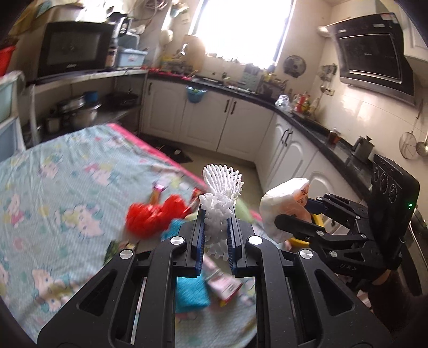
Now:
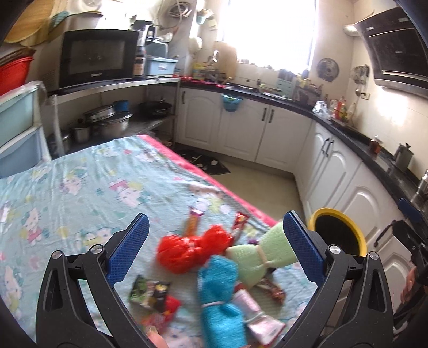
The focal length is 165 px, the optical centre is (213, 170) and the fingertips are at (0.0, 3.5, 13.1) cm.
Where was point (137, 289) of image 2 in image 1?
[110, 253]
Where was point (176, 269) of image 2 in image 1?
[142, 232]
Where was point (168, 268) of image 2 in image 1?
[136, 232]
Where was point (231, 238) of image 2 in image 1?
[189, 209]
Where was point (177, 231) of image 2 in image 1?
[143, 203]
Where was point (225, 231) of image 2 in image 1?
[183, 200]
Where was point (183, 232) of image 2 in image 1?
[147, 203]
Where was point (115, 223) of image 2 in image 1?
[89, 200]
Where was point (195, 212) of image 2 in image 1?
[157, 187]
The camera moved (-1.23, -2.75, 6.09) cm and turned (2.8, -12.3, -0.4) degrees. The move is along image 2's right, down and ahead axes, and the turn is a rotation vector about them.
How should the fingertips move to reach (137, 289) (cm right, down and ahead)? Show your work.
Match in image 1: (110, 253)
Lens distortion: too large to triangulate
Depth by eye ≈ 18.0 cm
Right of the camera ≈ -11.4 cm
Down from the camera ≈ 17.8 cm
From the fingertips = (right, down, depth) - fingertips = (-11.4, 17.8, 18.0) - (0.0, 3.5, 13.1) = (-11.4, 14.3, 4.9) cm
Would the fingertips close on that exact spot? no
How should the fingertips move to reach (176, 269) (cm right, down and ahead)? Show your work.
Match in image 1: (142, 232)
Lens distortion: too large to triangulate
Depth by eye ≈ 21.8 cm
Right of the camera ≈ -5.8 cm
Down from the camera ≈ 15.3 cm
From the fingertips = (right, down, depth) - fingertips = (-5.8, 15.3, 21.8) - (0.0, 3.5, 13.1) = (-5.8, 11.8, 8.7) cm
Would the fingertips close on that exact spot? no
